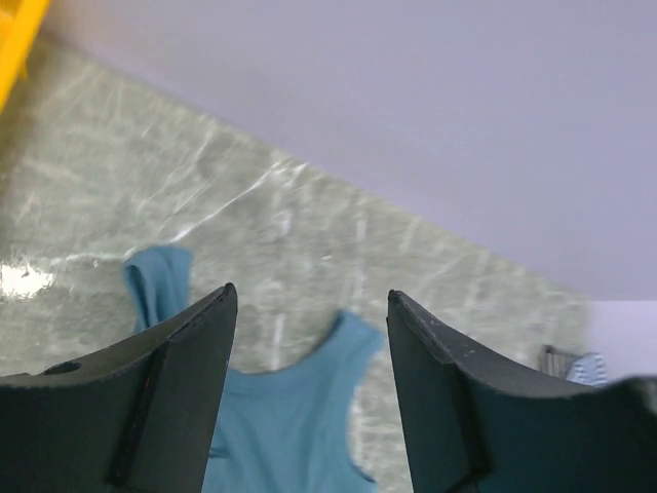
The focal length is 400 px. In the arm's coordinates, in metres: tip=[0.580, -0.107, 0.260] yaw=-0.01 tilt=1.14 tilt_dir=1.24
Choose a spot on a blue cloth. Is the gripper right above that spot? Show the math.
Blue cloth: at (279, 439)
Where the gripper would land: (166, 302)
Offset right in the image ≈ 0.119 m
Offset up in the image ≈ -0.131 m
Image right, in the arm's axes = (cos(yaw), sin(yaw)) = (cos(-0.01), sin(-0.01)) = (1.000, -0.010)
Image up, in the arm's axes = (-sin(yaw), cos(yaw)) = (0.010, 1.000)
Move = offset right · image right + offset up · image up = 0.119 · (1.000, -0.010) + (-0.131) · (0.010, 1.000) = (0.118, -0.132) m
New position = tip + move = (0.580, -0.107) + (0.118, -0.132) = (0.698, -0.239) m
Distance to move = √(0.118² + (-0.132)²) = 0.177 m
Lined up (within 0.02 m)? 0.177 ≥ 0.02, so no
